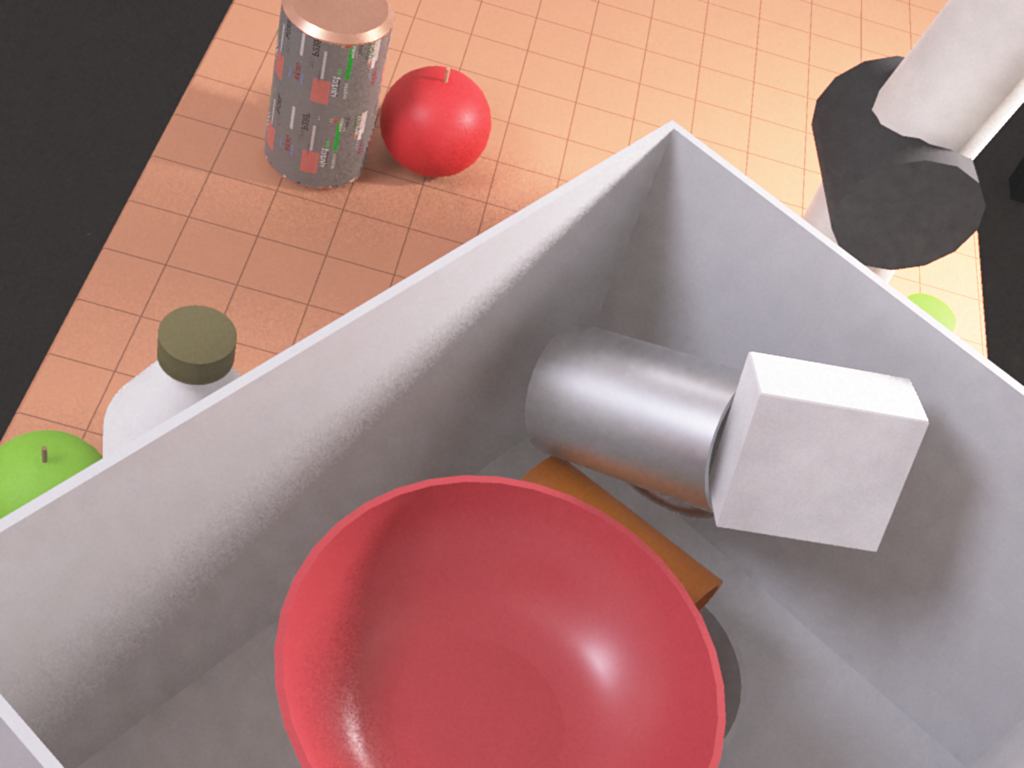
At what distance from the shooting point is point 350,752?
51.9 centimetres

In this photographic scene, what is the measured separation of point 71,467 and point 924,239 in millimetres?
471

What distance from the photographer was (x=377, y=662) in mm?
550

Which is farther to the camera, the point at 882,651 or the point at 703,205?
the point at 882,651

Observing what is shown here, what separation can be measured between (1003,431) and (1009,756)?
0.143 metres

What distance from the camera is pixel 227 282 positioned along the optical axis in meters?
0.839

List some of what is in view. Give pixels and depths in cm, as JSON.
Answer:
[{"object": "can", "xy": [326, 89], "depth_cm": 83.9}, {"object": "box", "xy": [815, 452], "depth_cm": 59.3}]

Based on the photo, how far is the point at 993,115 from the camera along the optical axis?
74.8 cm

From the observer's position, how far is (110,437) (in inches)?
22.89

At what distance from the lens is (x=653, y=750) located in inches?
21.20

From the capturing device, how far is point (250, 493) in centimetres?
58.0

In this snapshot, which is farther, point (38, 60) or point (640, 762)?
point (38, 60)

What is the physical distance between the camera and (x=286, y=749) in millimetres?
661

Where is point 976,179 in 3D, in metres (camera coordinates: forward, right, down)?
(0.764, 0.249, -0.110)

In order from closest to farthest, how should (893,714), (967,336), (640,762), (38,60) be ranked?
1. (640,762)
2. (893,714)
3. (967,336)
4. (38,60)

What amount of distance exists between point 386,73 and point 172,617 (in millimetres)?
504

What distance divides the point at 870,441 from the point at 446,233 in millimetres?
387

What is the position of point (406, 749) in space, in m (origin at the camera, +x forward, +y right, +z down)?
(0.533, -0.039, 0.137)
